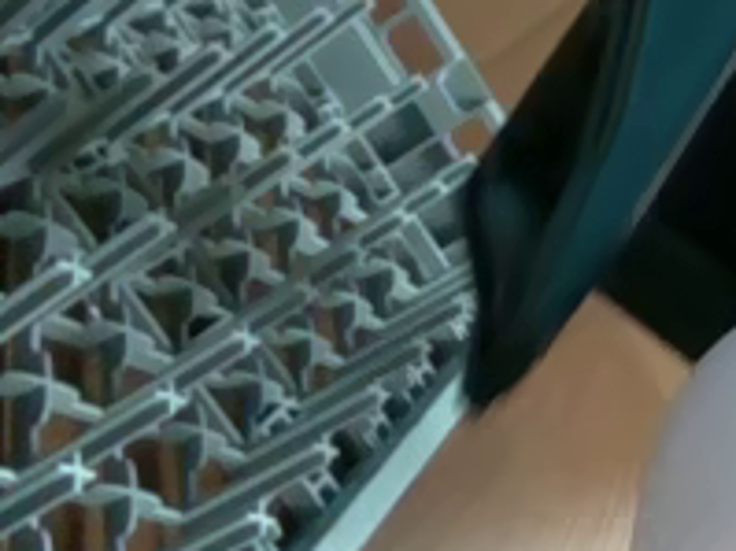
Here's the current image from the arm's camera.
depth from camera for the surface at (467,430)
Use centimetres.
74.5
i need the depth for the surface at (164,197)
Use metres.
0.603
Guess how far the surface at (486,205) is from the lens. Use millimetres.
184
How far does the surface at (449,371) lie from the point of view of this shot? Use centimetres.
70.2
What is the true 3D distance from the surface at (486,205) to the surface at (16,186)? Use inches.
15.5
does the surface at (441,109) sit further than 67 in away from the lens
No
